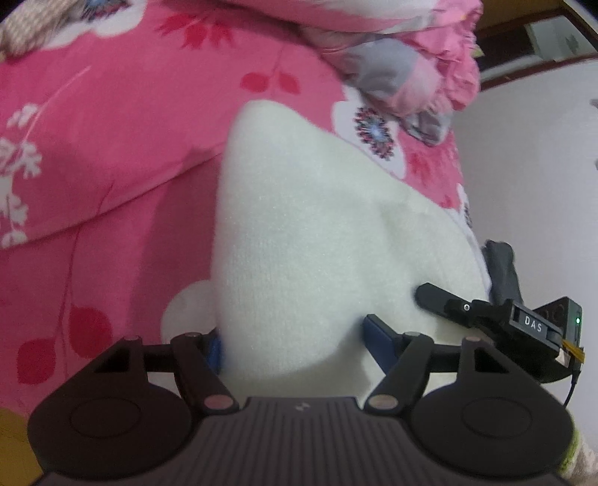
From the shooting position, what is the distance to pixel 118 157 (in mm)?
233

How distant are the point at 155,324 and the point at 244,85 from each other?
0.341 metres

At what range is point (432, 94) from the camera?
523 millimetres

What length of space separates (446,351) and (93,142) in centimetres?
33.5

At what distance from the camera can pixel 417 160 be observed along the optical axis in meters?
0.674

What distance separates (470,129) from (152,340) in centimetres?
234.3

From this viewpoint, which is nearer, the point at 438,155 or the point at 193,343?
the point at 193,343

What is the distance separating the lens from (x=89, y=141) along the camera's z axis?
0.212 meters

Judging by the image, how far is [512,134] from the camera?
143.4cm

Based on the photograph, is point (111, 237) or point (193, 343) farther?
point (111, 237)

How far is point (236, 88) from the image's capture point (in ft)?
1.124

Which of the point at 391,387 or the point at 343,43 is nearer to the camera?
the point at 391,387

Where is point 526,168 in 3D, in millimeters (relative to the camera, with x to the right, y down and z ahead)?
(1491, -575, 1335)

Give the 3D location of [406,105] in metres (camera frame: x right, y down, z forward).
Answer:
(0.235, -0.336, 0.531)

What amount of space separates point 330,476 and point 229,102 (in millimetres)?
400

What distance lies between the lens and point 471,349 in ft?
0.261

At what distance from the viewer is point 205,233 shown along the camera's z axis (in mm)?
291
